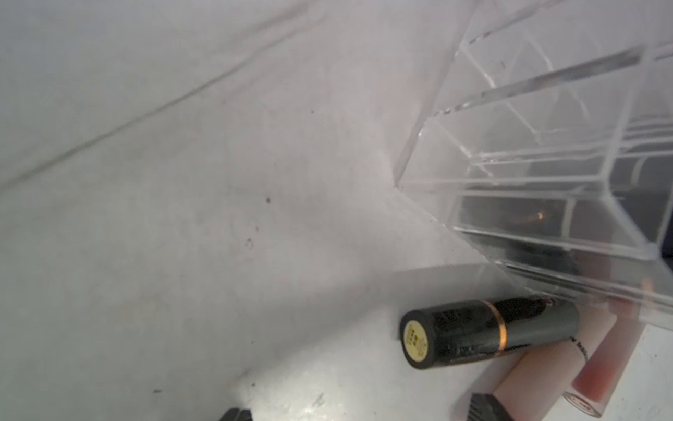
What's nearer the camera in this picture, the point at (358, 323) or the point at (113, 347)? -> The point at (113, 347).
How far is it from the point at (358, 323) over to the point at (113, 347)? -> 0.069 m.
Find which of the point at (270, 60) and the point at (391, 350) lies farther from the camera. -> The point at (391, 350).
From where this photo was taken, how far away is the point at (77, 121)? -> 0.078 m.
